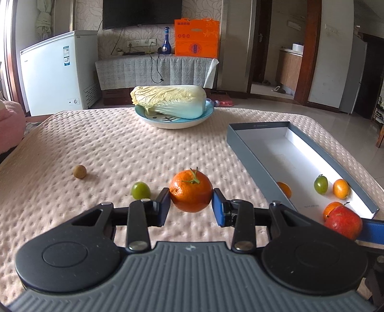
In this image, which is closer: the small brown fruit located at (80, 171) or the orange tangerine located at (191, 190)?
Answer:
The orange tangerine
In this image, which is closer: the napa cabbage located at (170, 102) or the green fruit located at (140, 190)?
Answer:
The green fruit
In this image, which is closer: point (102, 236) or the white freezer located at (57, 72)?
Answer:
Point (102, 236)
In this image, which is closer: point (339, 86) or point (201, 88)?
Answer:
Point (201, 88)
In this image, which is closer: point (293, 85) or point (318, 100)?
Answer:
Point (318, 100)
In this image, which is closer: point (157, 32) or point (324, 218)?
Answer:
Point (324, 218)
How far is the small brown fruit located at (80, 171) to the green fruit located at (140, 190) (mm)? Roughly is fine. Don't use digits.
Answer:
One hundred twenty-three millimetres
